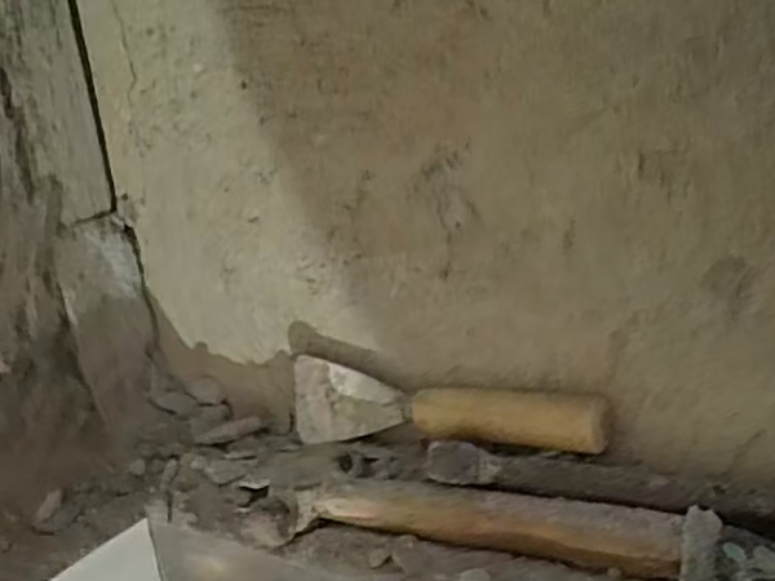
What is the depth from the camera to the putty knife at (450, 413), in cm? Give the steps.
Edges: (294, 399), (610, 411)
Real size across the view ≈ 20.6 cm
Size in pixels = sqrt((610 - 294)^2 + (411 - 399)^2) = 316 px
Focal length ≈ 840 px
Depth = focal length * real size / size in pixels = 840 * 20.6 / 316 = 54.8 cm
